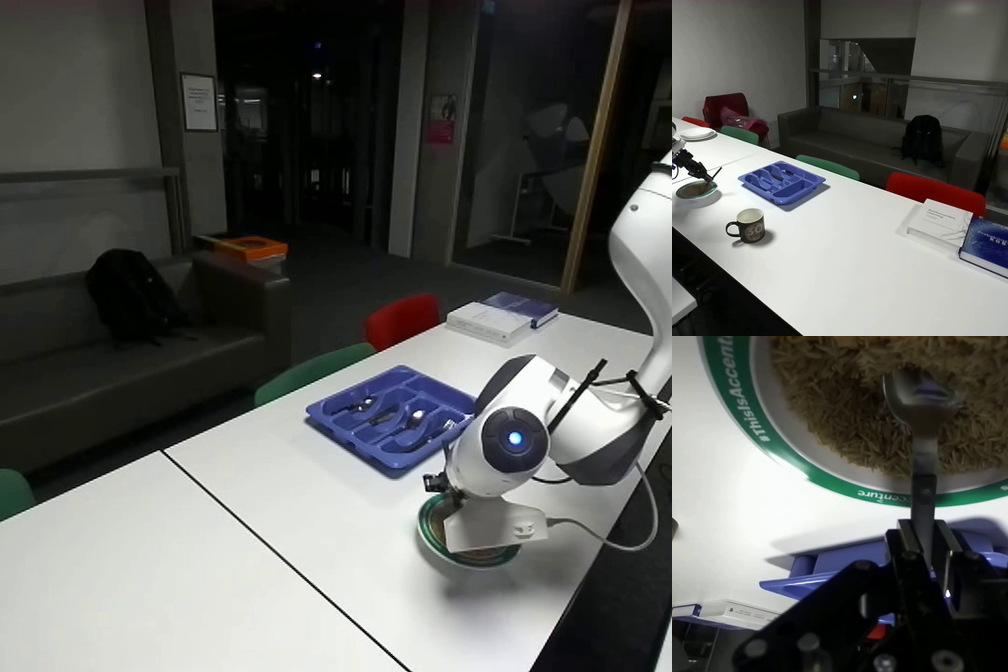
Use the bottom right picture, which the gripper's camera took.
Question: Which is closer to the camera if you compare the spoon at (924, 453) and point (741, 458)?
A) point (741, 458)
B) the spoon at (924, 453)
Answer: B

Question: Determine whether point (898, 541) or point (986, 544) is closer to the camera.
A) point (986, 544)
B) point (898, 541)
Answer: B

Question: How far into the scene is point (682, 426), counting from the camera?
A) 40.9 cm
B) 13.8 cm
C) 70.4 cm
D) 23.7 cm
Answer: D

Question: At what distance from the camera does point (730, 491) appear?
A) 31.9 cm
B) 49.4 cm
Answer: A

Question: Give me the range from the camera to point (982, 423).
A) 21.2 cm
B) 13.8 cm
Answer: B

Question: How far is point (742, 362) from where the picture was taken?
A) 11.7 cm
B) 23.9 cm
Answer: A

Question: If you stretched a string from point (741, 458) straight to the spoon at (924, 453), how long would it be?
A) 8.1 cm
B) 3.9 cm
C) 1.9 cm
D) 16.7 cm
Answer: D

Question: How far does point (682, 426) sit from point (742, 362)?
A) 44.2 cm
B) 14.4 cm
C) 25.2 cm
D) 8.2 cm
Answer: B

